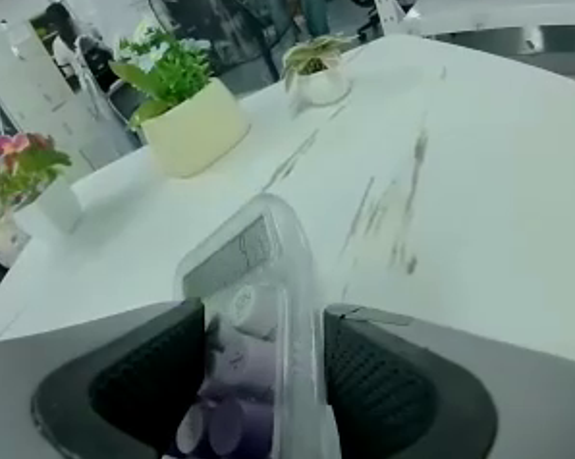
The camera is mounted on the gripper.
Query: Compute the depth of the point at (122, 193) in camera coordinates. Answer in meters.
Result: 0.359m or so.
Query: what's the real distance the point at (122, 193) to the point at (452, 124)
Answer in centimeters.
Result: ~39.0cm
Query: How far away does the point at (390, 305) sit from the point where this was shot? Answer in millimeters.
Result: Approximately 138mm.
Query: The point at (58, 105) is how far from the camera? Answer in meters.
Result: Roughly 2.106m.
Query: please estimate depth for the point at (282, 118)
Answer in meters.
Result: About 0.333m from the camera.
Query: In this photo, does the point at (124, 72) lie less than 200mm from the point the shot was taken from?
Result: No
